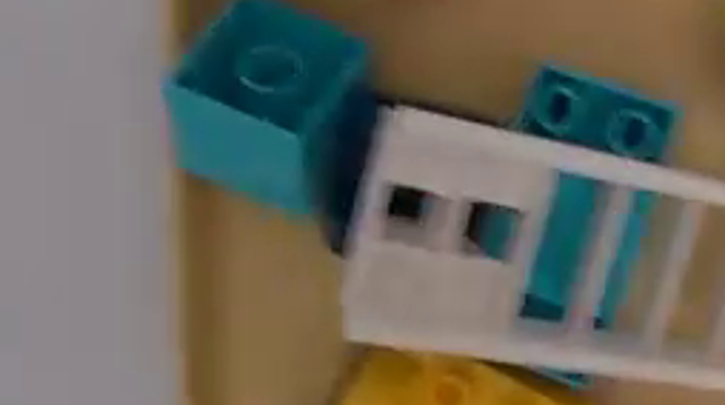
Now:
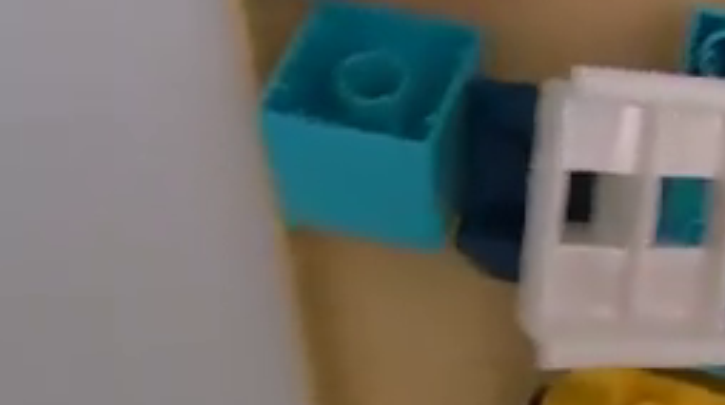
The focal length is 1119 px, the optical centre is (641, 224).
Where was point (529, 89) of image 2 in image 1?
[386, 108]
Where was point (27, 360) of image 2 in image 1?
out of view
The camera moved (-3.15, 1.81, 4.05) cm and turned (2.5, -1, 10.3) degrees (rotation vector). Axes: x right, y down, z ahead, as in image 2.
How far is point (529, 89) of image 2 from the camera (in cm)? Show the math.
Same point in image 1: (386, 108)
Lens distortion: small
Corrected for the turn = (386, 108) rotated by (-2.5, 1, -10.3) degrees = (395, 203)
Parallax in x = 395 - 529 = -134 px
Pixels from centre = 395 - 641 = -246 px
Depth = (focal length * move right - pixels from centre * move ahead) / parallax = (1119 * (-3.15) - (-246) * 4.05) / (-134) = (-3524.85 - (-996.3)) / (-134) = -2528.55 / (-134) = 18.9 cm
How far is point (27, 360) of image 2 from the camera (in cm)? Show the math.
Same point in image 1: out of view, so can't triangulate
Depth ~ 24.5 cm
